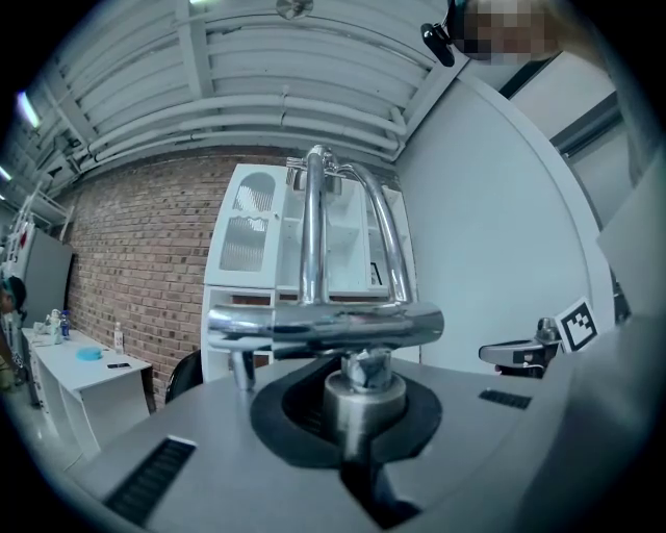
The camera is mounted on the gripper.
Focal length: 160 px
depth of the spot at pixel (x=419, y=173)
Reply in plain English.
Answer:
The spot at pixel (x=419, y=173) sits about 112.0 cm away.
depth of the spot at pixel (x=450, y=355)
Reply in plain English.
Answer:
The spot at pixel (x=450, y=355) sits about 80.8 cm away.
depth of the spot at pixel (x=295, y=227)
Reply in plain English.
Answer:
The spot at pixel (x=295, y=227) sits about 75.2 cm away.
